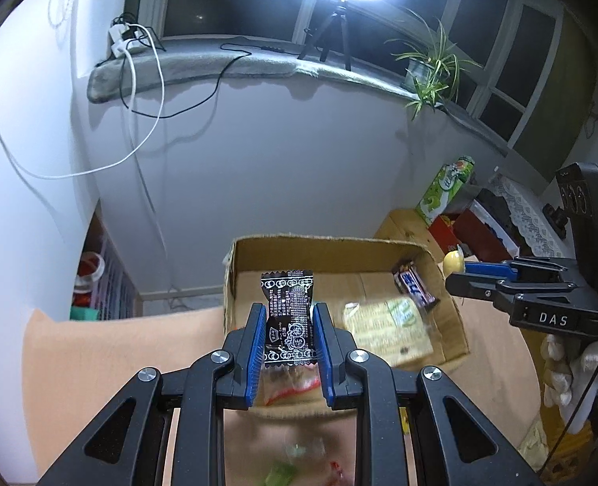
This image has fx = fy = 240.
- camera proximity the point at (224, 237) vs the point at (212, 160): the point at (212, 160)
- camera range to the point at (194, 208): 596 mm
- depth to the point at (214, 82): 373 mm
- distance camera to the point at (366, 184): 726 mm
